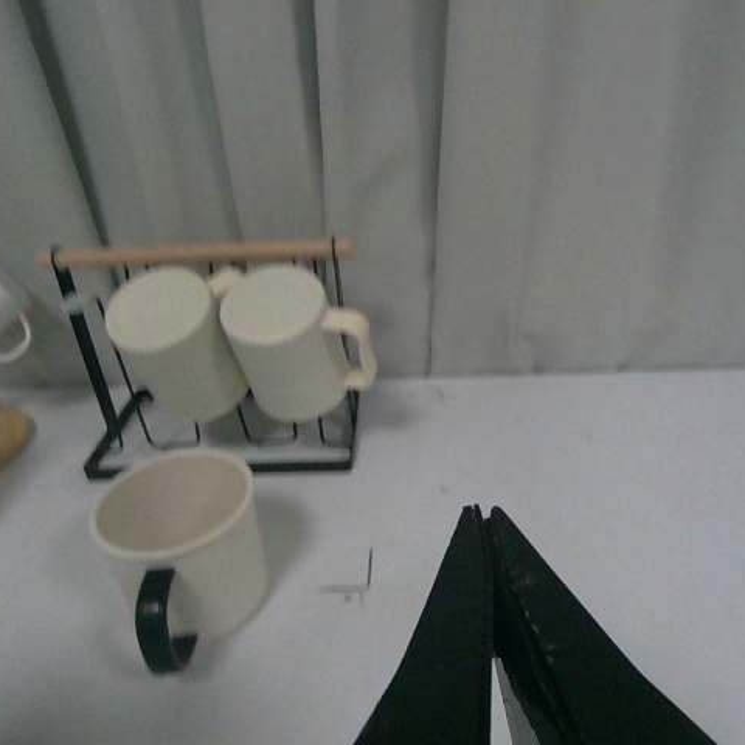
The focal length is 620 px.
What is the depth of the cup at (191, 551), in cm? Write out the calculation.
Actual size ≈ 11.9 cm
Opposite edges: (153, 458), (225, 633)
Apparent size = √((225 - 153)² + (633 - 458)²) = 189 px
Distance from the camera = focal length × actual size / apparent size = 620 × 11.9 / 189 = 39.0 cm
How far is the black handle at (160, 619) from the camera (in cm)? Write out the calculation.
Actual size ≈ 5.4 cm
Opposite edges: (145, 574), (177, 670)
Apparent size = √((177 - 145)² + (670 - 574)²) = 101 px
Distance from the camera = focal length × actual size / apparent size = 620 × 5.4 / 101 = 33.1 cm
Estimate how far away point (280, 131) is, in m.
0.48
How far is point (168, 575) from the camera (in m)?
0.33
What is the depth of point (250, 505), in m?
0.36
